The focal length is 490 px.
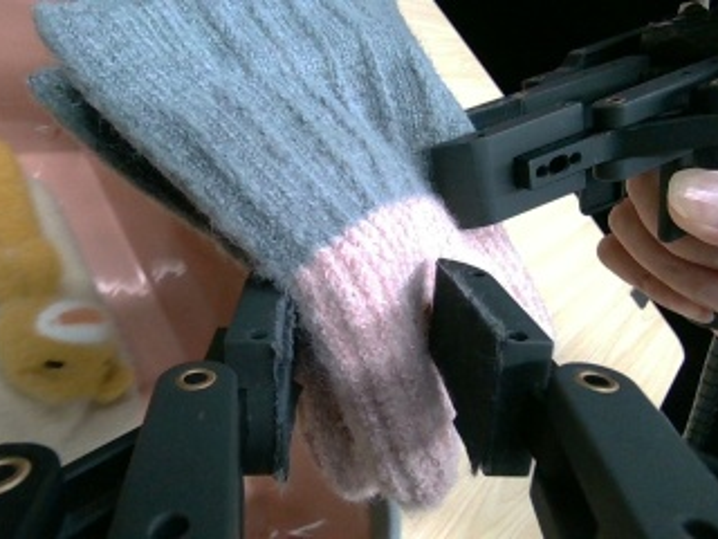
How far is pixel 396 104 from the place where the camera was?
0.416 ft

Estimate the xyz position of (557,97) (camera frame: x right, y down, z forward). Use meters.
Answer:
(0.064, -0.056, 0.162)

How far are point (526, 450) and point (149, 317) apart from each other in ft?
0.662

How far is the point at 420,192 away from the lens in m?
0.120

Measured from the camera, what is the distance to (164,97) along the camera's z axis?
0.273ft

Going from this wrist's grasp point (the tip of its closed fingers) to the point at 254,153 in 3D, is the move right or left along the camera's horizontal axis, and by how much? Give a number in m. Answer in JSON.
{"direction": "left", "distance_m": 0.020}

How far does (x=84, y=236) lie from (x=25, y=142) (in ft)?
0.195

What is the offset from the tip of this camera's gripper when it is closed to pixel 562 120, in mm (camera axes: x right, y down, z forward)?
(52, -47, 17)

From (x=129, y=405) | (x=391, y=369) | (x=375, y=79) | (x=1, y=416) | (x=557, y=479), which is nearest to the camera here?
(x=557, y=479)

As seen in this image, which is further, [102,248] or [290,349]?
[102,248]

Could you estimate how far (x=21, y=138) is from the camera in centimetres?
23.5

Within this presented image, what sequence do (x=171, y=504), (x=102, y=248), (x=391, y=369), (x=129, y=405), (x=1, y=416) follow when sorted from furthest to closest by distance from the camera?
(x=102, y=248)
(x=129, y=405)
(x=1, y=416)
(x=391, y=369)
(x=171, y=504)

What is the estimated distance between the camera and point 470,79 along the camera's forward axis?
59.6 cm

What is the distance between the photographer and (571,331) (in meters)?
0.463

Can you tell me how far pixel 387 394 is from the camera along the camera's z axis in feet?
0.300

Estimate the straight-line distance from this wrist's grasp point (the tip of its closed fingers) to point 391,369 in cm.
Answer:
2.5

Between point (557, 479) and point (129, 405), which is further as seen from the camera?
point (129, 405)

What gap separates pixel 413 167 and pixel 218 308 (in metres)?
0.126

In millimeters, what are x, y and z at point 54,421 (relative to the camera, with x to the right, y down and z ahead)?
(-110, 55, 167)

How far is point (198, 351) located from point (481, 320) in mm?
185

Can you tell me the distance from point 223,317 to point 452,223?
128mm

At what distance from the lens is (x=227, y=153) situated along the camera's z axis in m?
0.086

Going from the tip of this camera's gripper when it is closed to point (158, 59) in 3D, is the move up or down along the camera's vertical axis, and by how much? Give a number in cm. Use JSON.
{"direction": "up", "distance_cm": 4.6}

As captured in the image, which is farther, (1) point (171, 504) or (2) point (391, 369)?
(2) point (391, 369)

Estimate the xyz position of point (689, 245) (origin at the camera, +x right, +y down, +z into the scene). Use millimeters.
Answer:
(114, -8, 177)

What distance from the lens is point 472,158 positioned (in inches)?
4.93

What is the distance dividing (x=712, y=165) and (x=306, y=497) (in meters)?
0.177
